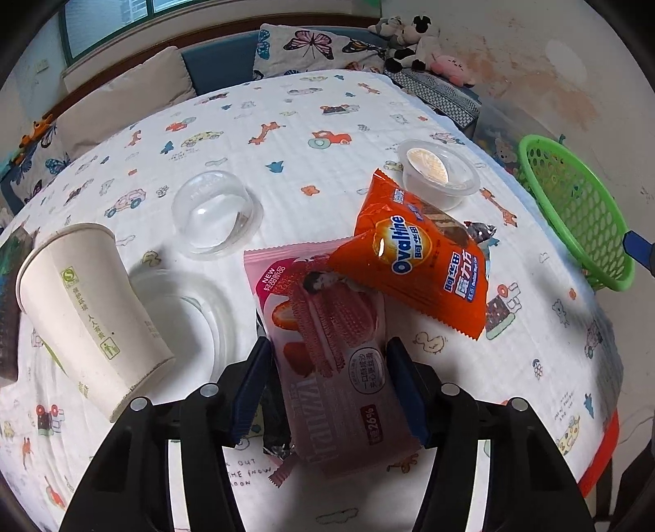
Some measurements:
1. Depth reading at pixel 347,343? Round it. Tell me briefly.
4 inches or so.
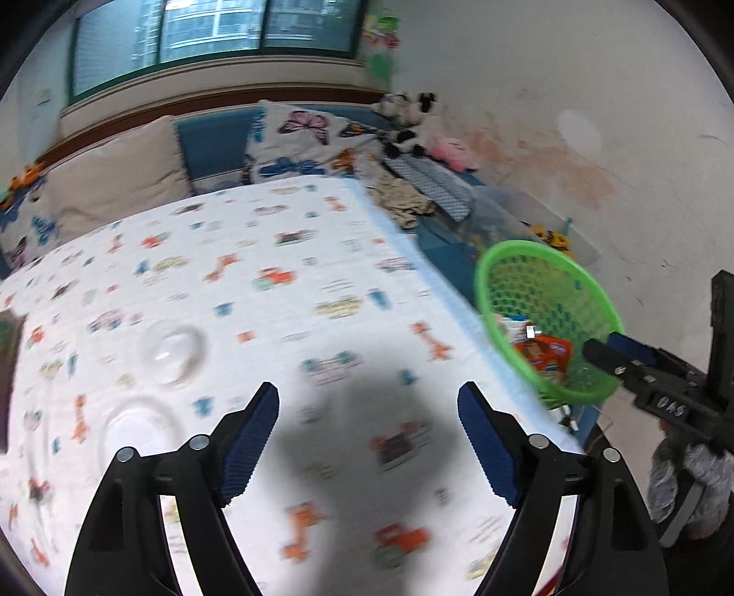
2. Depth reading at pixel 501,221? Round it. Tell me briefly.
30 inches or so.
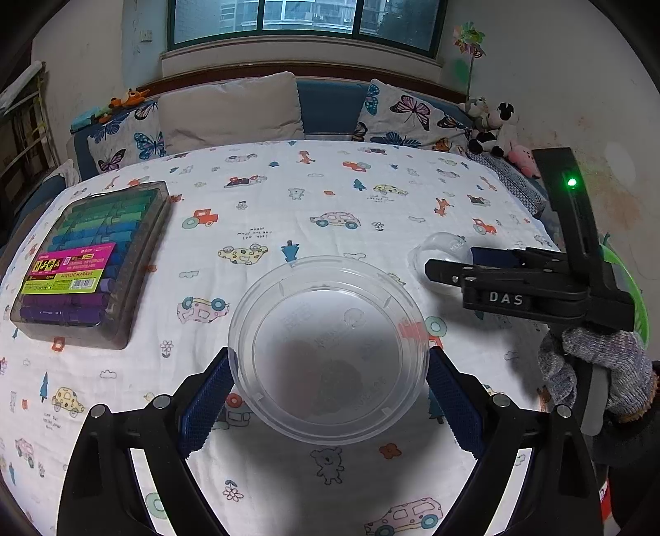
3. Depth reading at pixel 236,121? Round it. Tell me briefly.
31 inches or so.
